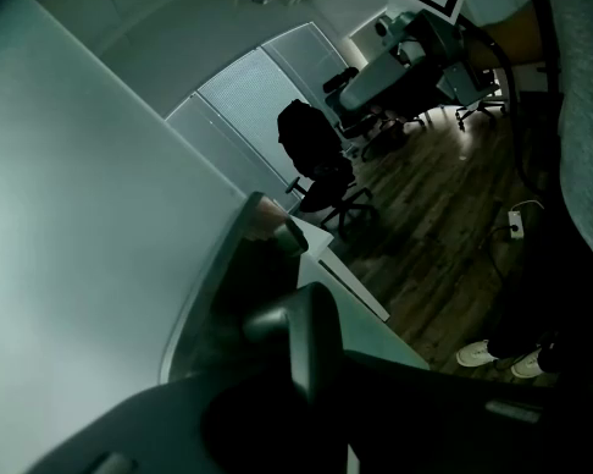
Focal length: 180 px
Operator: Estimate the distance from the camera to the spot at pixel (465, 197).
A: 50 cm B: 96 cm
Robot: B: 96 cm
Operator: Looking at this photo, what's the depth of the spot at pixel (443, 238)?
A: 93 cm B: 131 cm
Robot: A: 93 cm
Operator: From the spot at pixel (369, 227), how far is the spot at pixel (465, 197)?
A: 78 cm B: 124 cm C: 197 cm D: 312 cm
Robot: A: 78 cm
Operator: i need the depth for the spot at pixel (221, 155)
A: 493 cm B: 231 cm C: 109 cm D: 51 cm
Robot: B: 231 cm
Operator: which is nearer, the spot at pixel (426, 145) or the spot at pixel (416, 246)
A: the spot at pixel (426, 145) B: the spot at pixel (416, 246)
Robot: B: the spot at pixel (416, 246)
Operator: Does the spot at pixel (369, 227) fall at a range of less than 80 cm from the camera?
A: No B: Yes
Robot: A: No
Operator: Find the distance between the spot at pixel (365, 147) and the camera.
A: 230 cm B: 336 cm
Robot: A: 230 cm
